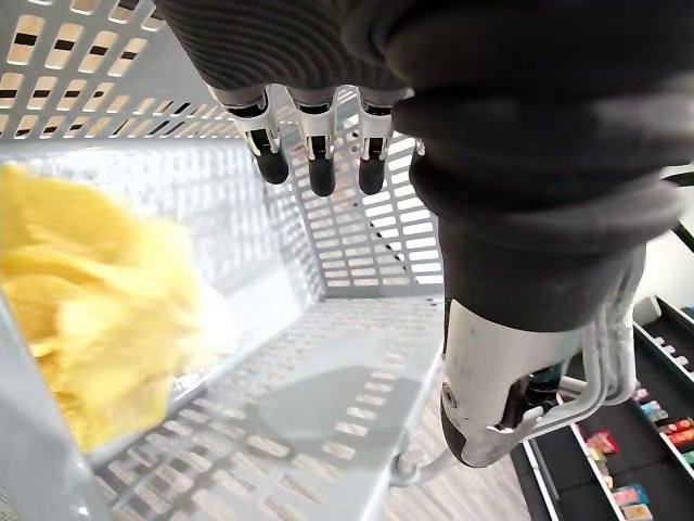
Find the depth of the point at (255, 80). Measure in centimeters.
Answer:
approximately 8.7cm
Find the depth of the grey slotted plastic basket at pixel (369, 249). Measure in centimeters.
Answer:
approximately 37.3cm
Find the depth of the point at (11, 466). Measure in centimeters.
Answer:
approximately 8.1cm
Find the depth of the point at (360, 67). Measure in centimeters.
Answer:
approximately 7.7cm
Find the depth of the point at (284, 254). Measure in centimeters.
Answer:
approximately 38.0cm
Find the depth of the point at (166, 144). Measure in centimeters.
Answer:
approximately 27.3cm
